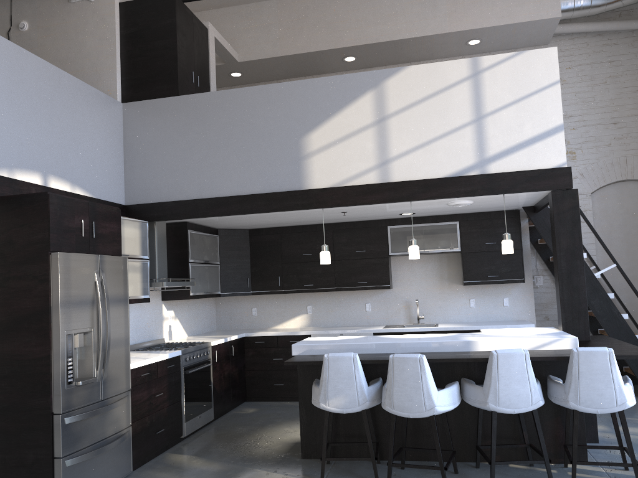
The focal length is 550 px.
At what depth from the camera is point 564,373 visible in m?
4.27

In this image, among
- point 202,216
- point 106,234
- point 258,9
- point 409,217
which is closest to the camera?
point 106,234

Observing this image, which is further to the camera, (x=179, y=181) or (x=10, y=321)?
(x=179, y=181)

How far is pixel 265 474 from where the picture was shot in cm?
432

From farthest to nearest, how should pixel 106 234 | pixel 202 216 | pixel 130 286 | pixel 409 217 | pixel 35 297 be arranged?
pixel 409 217
pixel 202 216
pixel 130 286
pixel 106 234
pixel 35 297

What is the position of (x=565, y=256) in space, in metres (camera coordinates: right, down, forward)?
(2.16, 0.08, 4.84)

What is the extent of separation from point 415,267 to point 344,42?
316 cm

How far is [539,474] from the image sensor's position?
4.03 m

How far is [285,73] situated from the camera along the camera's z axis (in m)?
8.15

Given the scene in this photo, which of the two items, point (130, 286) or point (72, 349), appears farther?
point (130, 286)

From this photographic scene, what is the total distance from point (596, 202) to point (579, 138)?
89cm

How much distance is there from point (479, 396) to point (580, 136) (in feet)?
16.2

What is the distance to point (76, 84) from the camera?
5150mm

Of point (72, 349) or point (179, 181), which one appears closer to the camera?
point (72, 349)

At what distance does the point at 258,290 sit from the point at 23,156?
12.2ft

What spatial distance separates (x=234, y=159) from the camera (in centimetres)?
558

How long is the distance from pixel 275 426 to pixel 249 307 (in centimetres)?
236

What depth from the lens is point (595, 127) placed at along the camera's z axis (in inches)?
291

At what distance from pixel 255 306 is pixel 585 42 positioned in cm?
581

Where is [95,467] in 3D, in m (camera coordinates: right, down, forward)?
(-1.61, 1.59, 3.99)

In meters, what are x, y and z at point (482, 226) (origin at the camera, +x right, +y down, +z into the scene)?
(2.05, -0.27, 6.94)

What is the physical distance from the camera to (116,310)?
4.37 m

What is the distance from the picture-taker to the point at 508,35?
7.24m
